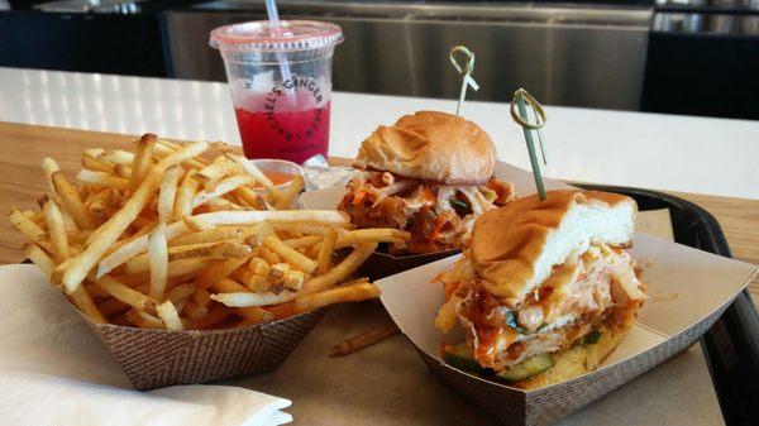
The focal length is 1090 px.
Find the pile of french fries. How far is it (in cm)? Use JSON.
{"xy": [191, 240], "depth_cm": 53.9}
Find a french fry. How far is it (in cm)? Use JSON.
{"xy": [216, 220], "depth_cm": 55.7}
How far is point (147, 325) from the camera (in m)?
0.53
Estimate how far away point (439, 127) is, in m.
0.63
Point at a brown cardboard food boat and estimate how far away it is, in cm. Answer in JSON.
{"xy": [201, 349], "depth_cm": 53.0}
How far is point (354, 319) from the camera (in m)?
0.61
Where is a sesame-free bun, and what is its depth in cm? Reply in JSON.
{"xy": [544, 237], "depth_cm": 49.4}
